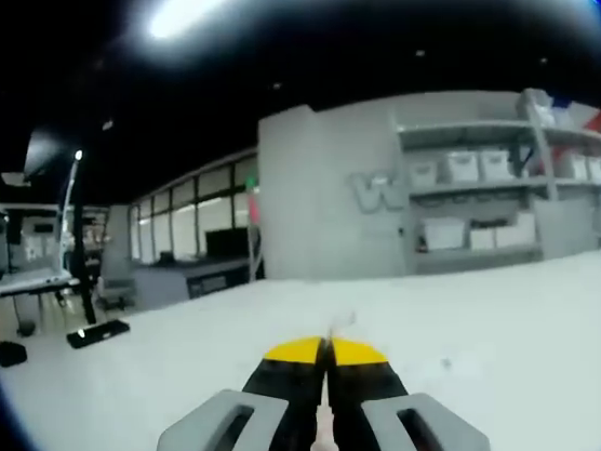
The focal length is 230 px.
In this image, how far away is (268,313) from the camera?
55.7 cm

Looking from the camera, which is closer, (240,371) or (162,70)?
(240,371)

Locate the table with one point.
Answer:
(520, 331)

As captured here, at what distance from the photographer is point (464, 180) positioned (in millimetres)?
1494

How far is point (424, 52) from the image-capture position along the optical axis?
1524 mm

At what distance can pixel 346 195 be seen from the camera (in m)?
2.55

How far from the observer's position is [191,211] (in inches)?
172.02

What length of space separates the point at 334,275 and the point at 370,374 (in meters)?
1.19

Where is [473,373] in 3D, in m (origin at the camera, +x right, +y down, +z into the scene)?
(0.201, 0.176, 0.169)

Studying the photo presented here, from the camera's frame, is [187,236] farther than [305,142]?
Yes

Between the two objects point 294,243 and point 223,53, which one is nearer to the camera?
point 223,53

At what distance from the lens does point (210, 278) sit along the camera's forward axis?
7.118 ft

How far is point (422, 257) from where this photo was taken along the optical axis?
1775 mm

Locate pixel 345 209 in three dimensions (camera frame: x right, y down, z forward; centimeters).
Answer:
(50.3, -18.3, 254.6)

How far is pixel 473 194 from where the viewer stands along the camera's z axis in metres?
1.84

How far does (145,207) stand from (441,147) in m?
6.45

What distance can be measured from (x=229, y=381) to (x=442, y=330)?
0.35 metres
